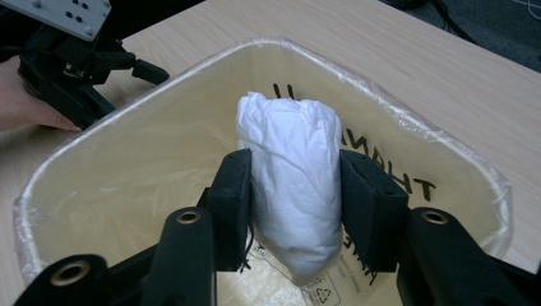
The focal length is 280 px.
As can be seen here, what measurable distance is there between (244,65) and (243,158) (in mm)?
99

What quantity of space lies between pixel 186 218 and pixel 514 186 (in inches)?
12.47

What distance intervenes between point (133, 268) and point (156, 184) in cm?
12.7

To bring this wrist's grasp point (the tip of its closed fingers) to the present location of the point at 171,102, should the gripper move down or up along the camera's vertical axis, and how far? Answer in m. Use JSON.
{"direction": "up", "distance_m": 0.035}

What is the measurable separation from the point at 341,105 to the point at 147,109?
10.5cm

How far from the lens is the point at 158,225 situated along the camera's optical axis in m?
0.21

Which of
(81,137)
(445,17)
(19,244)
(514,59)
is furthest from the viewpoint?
(445,17)

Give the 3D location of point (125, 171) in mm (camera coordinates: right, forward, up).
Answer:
(-82, 156, -11)

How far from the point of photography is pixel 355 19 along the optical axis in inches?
16.47

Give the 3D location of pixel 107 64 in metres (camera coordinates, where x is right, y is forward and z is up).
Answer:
(-0.177, 0.300, 0.096)

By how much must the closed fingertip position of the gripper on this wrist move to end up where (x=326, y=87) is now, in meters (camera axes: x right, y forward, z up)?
(0.022, 0.043, 0.043)

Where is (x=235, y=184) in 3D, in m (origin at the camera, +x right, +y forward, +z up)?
(-0.009, 0.076, -0.009)

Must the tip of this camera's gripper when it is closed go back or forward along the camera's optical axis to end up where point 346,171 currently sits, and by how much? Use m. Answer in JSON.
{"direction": "back", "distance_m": 0.021}

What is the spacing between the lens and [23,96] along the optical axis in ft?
0.83

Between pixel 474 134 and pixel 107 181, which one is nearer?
pixel 107 181

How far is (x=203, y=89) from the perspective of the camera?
166mm

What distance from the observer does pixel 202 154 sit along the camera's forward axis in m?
0.20

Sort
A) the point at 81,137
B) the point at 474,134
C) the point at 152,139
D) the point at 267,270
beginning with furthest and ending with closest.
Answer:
the point at 474,134 > the point at 267,270 > the point at 152,139 > the point at 81,137

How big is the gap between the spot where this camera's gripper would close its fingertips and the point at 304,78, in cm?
7.3

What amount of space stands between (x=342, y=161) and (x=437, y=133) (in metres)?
0.06

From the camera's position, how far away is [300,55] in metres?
0.16

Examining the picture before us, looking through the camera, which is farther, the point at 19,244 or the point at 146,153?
the point at 146,153

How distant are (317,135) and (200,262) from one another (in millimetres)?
58

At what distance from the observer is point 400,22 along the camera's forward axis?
1.344 feet

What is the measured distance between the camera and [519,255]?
8.96 inches

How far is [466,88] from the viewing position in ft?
1.09

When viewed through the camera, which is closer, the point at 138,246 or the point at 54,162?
the point at 54,162
